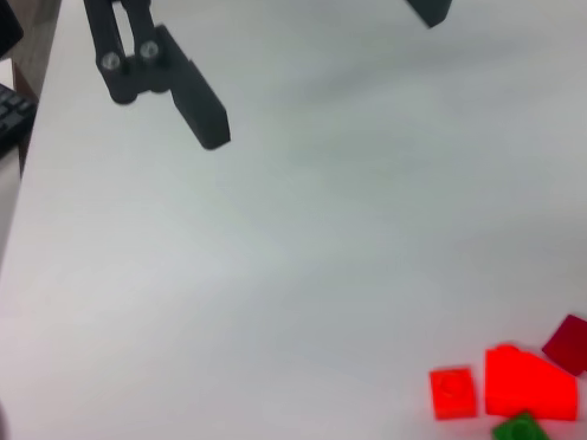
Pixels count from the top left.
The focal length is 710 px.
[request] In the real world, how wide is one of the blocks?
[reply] 0.8 inches
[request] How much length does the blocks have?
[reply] 1.3 inches
